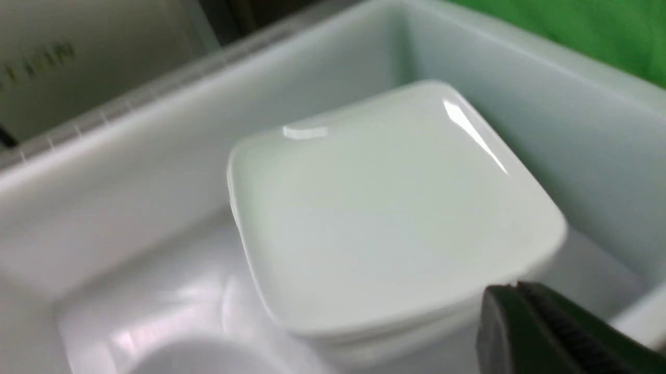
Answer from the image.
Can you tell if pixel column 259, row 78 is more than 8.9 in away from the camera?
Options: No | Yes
Yes
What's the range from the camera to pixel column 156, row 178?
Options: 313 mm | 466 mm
466 mm
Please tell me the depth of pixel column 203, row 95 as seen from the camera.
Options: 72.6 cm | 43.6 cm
43.6 cm
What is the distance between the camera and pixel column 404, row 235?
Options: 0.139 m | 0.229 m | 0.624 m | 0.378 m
0.378 m
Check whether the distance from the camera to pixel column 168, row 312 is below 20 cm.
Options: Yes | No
No
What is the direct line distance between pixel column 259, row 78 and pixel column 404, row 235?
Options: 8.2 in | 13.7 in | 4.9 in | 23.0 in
8.2 in
